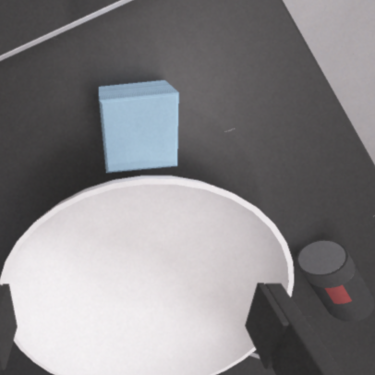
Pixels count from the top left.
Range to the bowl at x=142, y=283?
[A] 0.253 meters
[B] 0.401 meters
[A]
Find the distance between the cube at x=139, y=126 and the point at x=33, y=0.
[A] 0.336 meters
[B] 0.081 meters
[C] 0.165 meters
[B]
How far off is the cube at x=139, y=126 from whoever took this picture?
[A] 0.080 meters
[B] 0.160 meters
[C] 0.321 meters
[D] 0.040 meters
[B]
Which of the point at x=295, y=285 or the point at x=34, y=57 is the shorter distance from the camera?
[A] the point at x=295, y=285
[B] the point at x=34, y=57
[B]
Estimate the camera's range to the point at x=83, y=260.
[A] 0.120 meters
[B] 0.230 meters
[B]
